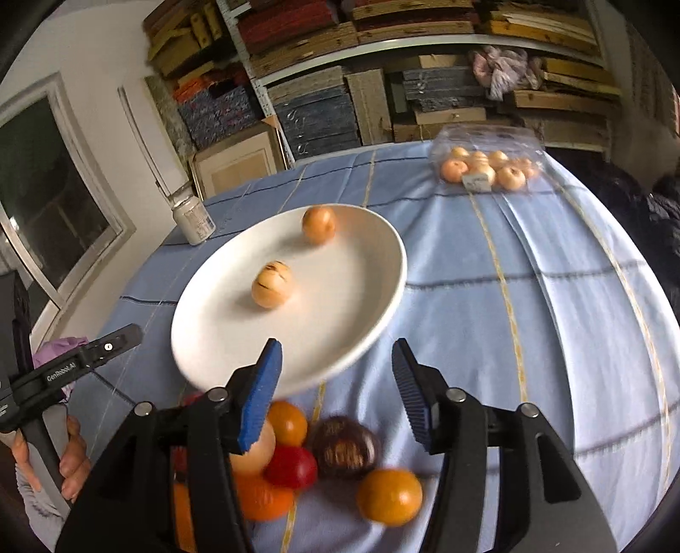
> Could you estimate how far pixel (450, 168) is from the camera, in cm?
33 cm
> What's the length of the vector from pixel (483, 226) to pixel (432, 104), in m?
1.03 m
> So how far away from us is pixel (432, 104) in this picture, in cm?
93 cm
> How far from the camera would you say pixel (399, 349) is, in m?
0.11 m
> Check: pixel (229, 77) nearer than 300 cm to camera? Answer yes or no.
yes
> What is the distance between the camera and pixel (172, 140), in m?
1.22 m
